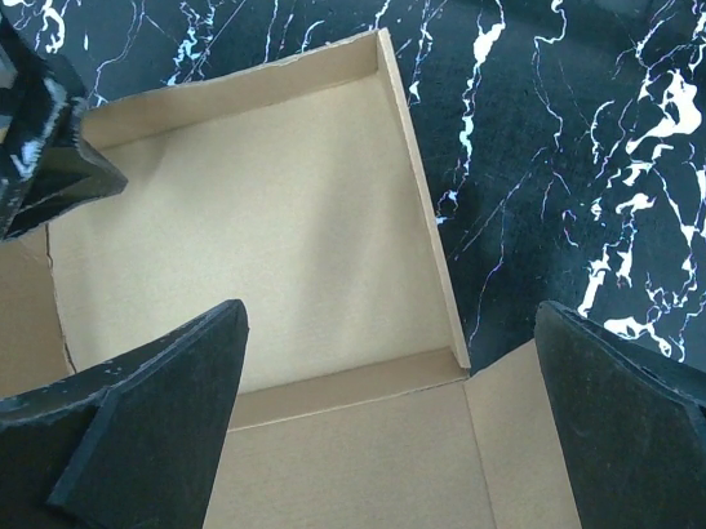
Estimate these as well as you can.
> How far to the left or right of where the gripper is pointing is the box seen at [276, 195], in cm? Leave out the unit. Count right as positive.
-7.3
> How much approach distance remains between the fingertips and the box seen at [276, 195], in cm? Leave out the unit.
15.2
